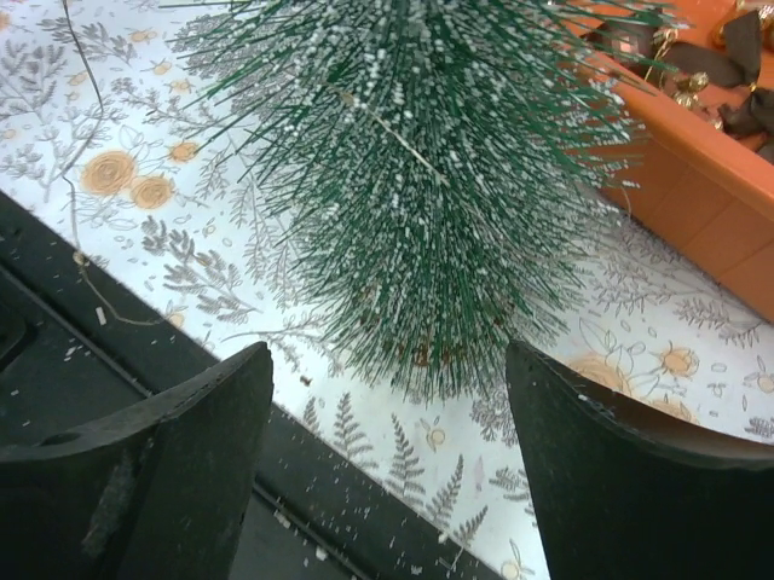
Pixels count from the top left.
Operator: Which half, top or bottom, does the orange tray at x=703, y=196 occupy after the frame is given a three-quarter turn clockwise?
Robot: top
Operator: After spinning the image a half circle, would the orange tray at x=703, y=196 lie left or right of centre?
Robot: left
